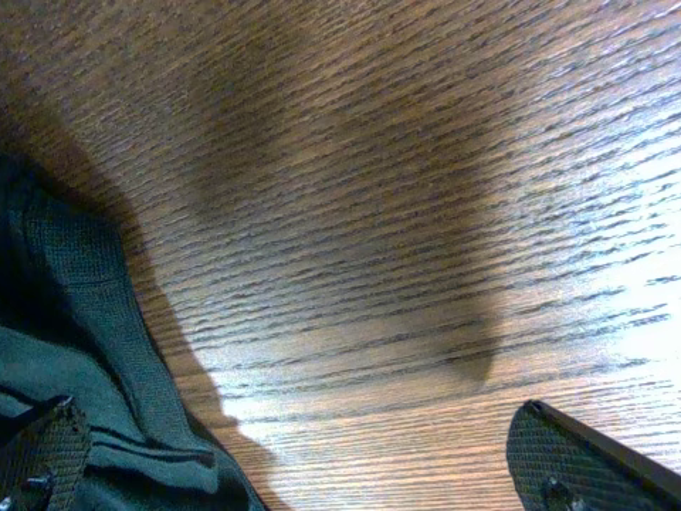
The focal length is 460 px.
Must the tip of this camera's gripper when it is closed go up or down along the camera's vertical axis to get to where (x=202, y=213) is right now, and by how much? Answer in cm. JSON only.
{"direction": "up", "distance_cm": 4.4}

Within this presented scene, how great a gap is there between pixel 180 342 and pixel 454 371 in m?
0.071

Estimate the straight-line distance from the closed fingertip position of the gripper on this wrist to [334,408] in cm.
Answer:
3.0

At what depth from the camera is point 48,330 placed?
0.121 metres

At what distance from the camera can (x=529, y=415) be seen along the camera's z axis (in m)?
0.093

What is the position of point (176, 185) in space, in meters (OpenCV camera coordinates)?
(-0.037, -0.016, 0.100)

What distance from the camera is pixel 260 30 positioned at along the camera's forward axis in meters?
0.083

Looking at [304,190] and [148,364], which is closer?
[304,190]

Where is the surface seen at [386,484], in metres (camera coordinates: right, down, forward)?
(0.013, 0.066, 0.133)

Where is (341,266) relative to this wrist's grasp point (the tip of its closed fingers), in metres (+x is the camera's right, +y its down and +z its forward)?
(0.009, -0.032, 0.008)

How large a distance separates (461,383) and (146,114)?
3.70 inches

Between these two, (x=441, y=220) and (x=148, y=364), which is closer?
(x=441, y=220)

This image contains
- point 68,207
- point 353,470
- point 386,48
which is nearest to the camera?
point 386,48

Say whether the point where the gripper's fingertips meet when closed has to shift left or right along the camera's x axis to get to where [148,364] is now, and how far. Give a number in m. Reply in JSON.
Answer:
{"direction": "left", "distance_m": 0.045}

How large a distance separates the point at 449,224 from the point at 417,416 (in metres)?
0.053

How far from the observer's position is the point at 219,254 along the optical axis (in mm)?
107

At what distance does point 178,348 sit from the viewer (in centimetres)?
12.3

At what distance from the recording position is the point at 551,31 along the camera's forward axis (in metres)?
0.077

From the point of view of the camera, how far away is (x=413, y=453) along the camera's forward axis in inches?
4.95

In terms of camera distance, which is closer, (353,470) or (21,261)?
(21,261)

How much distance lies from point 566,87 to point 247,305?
80 mm

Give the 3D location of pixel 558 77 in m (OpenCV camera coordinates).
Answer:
(0.036, -0.030, 0.080)

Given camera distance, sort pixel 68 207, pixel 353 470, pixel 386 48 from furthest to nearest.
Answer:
pixel 353 470, pixel 68 207, pixel 386 48

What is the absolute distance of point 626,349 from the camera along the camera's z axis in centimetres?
10.1

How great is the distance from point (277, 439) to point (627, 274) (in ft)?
0.319

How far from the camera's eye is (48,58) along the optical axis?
9.1cm
